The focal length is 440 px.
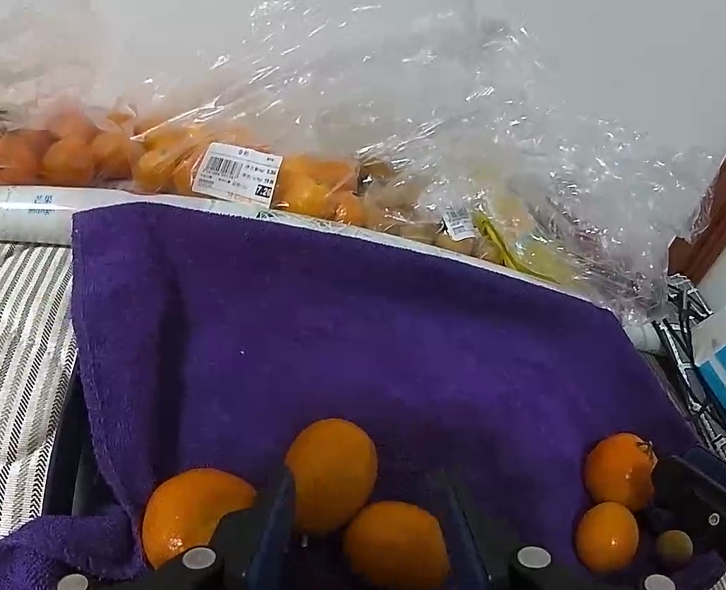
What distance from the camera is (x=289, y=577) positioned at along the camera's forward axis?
11.9cm

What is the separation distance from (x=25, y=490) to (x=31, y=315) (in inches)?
3.57

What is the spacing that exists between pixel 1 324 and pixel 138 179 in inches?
5.59

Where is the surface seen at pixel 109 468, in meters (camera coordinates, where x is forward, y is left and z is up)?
(0.107, 0.077, -0.049)

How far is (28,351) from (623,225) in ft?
1.374

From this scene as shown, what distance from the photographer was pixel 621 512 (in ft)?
0.507

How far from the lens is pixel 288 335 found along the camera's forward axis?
20.6cm

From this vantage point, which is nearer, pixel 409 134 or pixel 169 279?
pixel 169 279

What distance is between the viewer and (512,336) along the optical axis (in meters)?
0.271

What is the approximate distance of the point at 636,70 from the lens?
1.212 ft

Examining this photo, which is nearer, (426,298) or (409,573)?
(409,573)

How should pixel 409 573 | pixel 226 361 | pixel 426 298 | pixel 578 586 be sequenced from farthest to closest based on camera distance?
pixel 426 298, pixel 226 361, pixel 409 573, pixel 578 586

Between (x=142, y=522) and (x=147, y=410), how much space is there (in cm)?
4.1

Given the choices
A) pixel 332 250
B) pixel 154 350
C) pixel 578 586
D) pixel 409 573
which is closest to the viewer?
pixel 578 586

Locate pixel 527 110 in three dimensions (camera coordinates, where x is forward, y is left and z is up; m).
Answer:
(0.319, -0.133, 0.157)

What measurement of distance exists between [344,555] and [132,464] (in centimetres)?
7.8

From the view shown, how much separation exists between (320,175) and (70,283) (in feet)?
0.563

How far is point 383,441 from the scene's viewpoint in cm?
17.8

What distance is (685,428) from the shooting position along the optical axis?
0.722 ft

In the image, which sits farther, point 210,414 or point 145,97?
point 145,97

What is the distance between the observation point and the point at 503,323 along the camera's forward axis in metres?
0.271

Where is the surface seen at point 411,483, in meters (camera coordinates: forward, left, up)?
(0.166, -0.020, -0.077)

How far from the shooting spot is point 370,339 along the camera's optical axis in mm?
225
